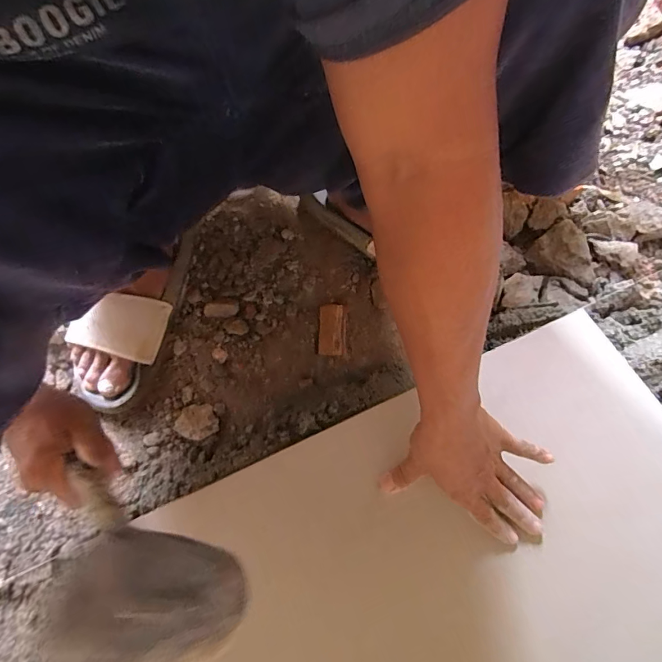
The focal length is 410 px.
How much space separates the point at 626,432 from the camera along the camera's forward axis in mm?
427

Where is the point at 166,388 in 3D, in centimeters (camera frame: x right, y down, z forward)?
(-20.1, 7.0, 49.9)

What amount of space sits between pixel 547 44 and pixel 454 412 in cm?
22.8

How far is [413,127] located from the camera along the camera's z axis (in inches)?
7.38

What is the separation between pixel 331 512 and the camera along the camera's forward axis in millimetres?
506

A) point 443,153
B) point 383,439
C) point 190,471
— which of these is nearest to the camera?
point 443,153

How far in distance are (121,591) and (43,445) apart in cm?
20.3

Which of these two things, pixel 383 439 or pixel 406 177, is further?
pixel 383 439

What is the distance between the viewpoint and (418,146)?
19.5cm

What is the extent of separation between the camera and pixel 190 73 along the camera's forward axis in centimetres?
24.7

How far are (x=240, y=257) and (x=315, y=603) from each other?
0.437 meters

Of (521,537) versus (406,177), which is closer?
(406,177)

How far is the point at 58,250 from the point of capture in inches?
8.71

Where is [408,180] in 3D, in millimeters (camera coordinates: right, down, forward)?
(40, -78, 211)

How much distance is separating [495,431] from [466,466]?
4.9 centimetres

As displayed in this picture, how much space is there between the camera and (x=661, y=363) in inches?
17.91

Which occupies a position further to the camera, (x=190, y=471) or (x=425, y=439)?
(x=190, y=471)

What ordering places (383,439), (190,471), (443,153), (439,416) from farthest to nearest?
(383,439) → (190,471) → (439,416) → (443,153)

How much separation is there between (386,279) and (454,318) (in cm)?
5.0

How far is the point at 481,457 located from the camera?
0.353 metres

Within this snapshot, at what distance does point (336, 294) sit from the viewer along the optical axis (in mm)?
533

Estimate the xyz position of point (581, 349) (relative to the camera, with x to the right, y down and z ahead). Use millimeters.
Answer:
(287, 22, 466)

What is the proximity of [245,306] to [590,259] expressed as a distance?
1.526 ft
